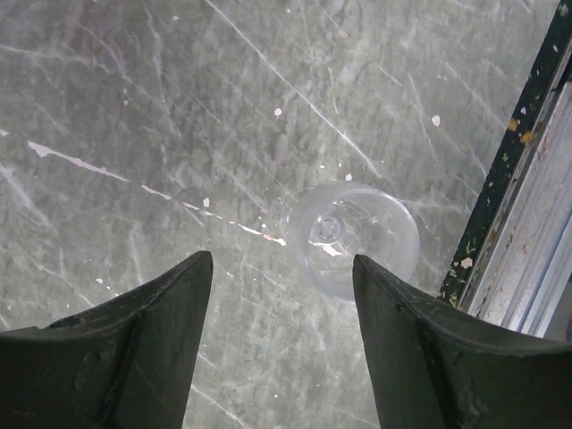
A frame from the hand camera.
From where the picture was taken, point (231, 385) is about 35 cm away.
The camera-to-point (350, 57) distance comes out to 34 cm.
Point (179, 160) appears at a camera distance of 34 cm.
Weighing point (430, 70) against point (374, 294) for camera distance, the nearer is point (374, 294).
